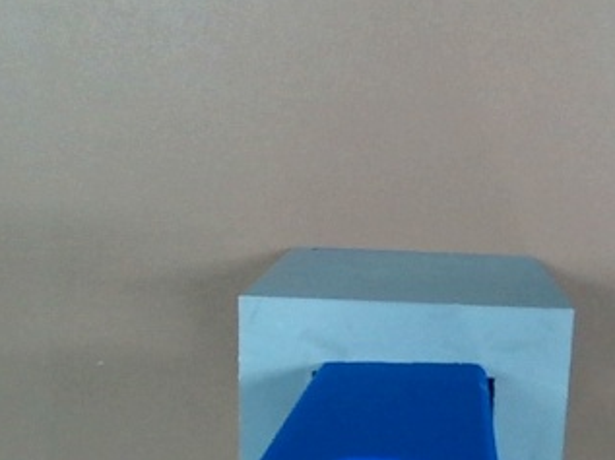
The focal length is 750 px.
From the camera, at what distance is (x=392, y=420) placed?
157mm

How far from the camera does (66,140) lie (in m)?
0.289

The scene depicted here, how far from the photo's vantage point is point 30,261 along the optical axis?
298 millimetres

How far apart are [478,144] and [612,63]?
5.6 cm

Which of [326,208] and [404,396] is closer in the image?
[404,396]

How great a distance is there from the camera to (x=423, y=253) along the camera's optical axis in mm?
272

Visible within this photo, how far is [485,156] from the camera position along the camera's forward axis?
10.49 inches

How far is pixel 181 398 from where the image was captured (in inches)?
11.71

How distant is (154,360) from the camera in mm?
297

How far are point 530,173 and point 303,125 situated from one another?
84 millimetres

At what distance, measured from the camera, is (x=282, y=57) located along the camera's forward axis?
0.273m

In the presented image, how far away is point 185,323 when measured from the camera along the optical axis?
0.293 m

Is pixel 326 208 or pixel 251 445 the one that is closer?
pixel 251 445

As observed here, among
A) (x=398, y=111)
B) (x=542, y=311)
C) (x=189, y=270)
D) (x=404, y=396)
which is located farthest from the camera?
(x=189, y=270)

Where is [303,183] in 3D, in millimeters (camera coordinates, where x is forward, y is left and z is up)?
(278, 1, 17)

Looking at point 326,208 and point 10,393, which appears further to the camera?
point 10,393

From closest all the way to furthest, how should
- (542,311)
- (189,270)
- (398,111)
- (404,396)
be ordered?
1. (404,396)
2. (542,311)
3. (398,111)
4. (189,270)

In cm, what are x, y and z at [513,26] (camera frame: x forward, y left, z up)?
(25.9, -7.3, 7.3)

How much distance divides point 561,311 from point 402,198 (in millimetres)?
93

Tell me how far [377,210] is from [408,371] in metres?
0.095

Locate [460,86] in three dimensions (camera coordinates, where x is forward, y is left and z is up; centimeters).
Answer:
(26.4, -5.5, 5.2)

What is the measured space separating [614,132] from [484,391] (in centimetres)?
13.1

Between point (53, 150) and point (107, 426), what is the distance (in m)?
0.106
